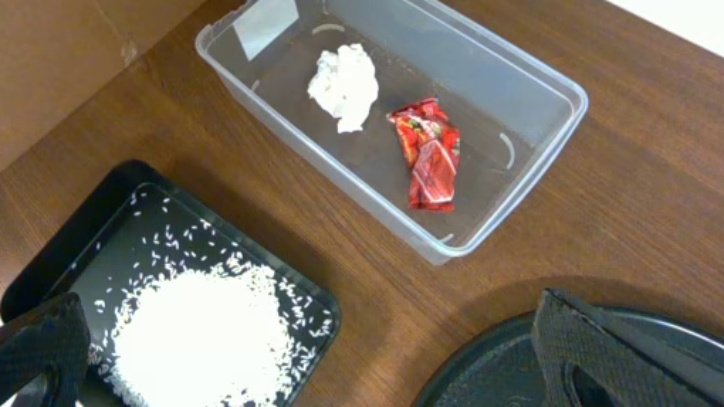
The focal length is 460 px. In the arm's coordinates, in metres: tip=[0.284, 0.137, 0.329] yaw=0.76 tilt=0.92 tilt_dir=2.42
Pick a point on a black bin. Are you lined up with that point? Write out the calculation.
Black bin: at (51, 280)
Going straight down, the gripper lands at: (355, 366)
Offset right in the picture ~ -0.287 m
Offset up in the picture ~ 0.071 m
Picture right, in the arm's axes = (cos(yaw), sin(yaw)) = (cos(0.76), sin(0.76)) = (0.725, 0.689)
Picture up, in the arm's axes = (-sin(yaw), cos(yaw)) = (-0.689, 0.725)
Move = offset right * picture right + offset up * picture up = -0.287 * (0.725, 0.689) + 0.071 * (-0.689, 0.725) = (-0.257, -0.146) m
New position = tip + move = (0.284, 0.137) + (-0.257, -0.146) = (0.027, -0.009) m
Length of the move = sqrt((-0.257)**2 + (-0.146)**2) = 0.296 m
Lined up (within 0.02 m)? 0.296 >= 0.02, so no
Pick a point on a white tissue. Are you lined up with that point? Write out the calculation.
White tissue: at (344, 84)
Going straight down, the gripper lands at: (355, 366)
Offset right in the picture ~ -0.003 m
Offset up in the picture ~ 0.268 m
Picture right, in the arm's axes = (cos(yaw), sin(yaw)) = (cos(0.76), sin(0.76)) = (0.725, 0.689)
Picture up, in the arm's axes = (-sin(yaw), cos(yaw)) = (-0.689, 0.725)
Move = offset right * picture right + offset up * picture up = -0.003 * (0.725, 0.689) + 0.268 * (-0.689, 0.725) = (-0.187, 0.192) m
New position = tip + move = (0.284, 0.137) + (-0.187, 0.192) = (0.097, 0.329) m
Length of the move = sqrt((-0.187)**2 + 0.192**2) = 0.268 m
Lined up (within 0.02 m)? 0.268 >= 0.02, so no
